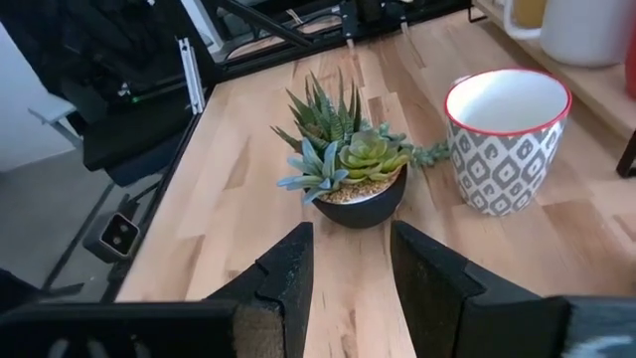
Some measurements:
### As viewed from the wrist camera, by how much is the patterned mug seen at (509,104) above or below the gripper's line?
up by 0.020 metres

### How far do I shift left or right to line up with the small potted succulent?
right by 0.018 metres

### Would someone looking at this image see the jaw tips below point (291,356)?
no

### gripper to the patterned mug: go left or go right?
right

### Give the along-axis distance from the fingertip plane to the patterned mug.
around 0.182 metres

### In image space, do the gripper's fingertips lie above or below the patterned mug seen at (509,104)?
below

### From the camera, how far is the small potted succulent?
around 0.286 metres

